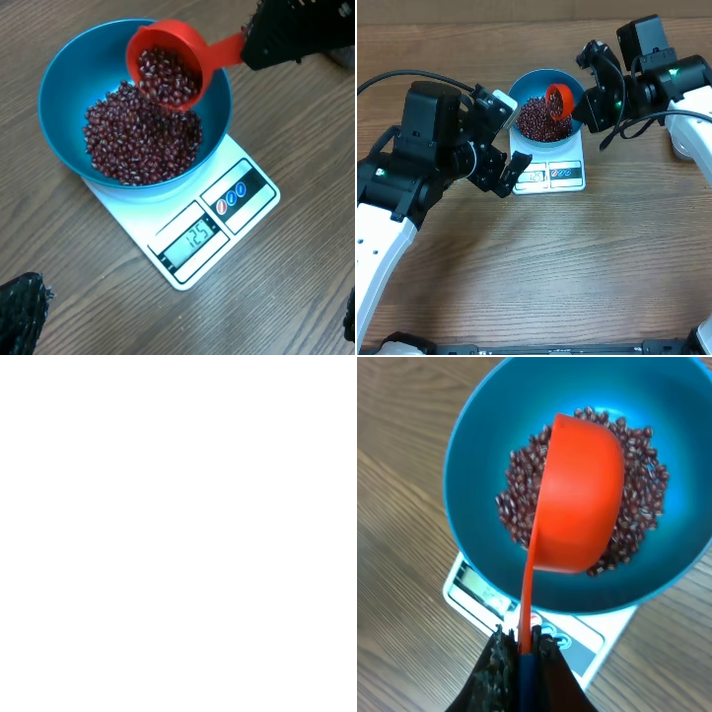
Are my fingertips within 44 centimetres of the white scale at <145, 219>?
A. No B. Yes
B. Yes
